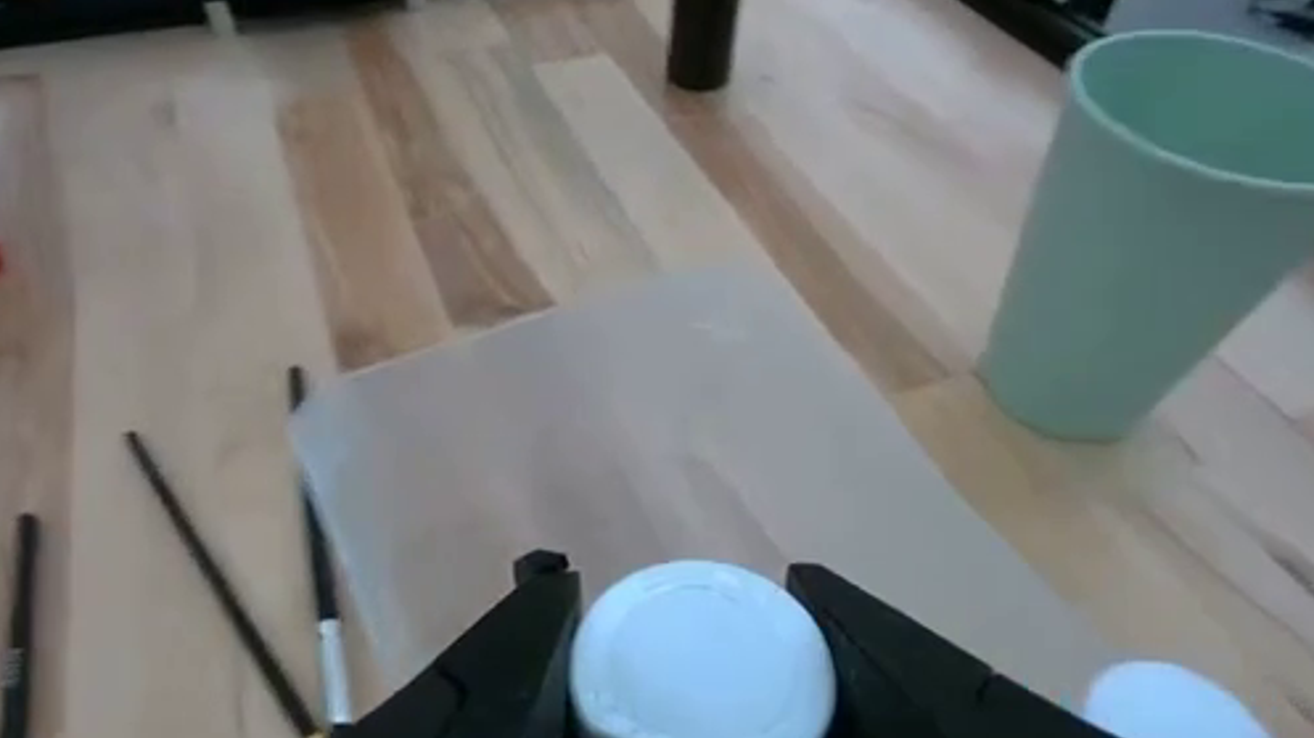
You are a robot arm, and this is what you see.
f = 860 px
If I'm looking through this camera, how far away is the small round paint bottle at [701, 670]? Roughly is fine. 8 cm.
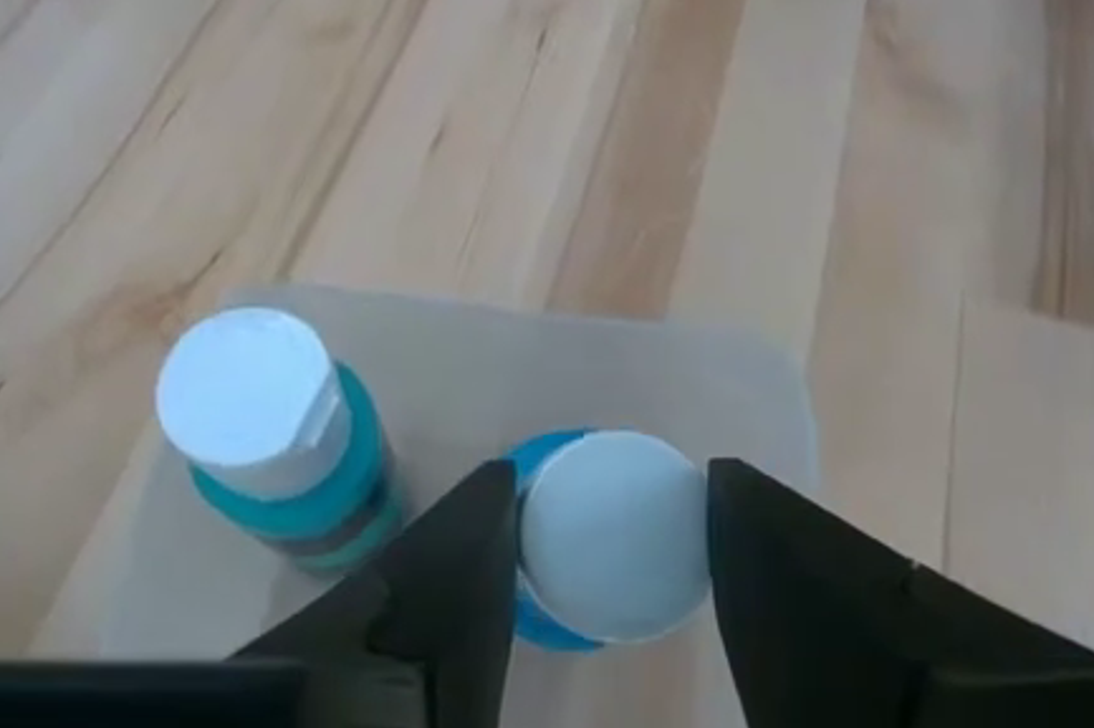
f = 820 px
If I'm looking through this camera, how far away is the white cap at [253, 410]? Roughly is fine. 12 cm.
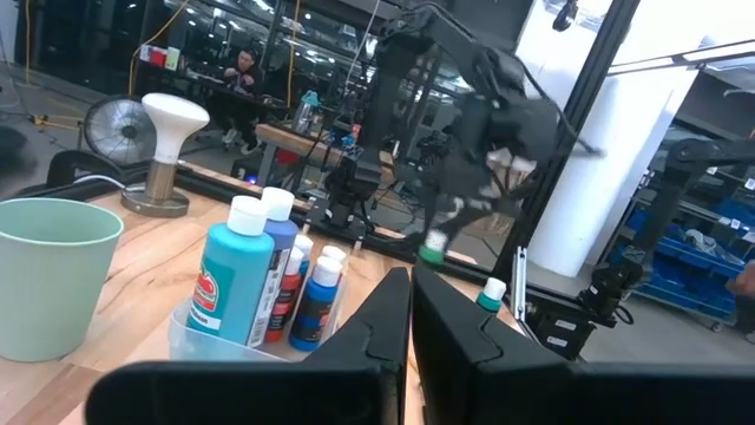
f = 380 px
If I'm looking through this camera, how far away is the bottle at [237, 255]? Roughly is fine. 28 cm.
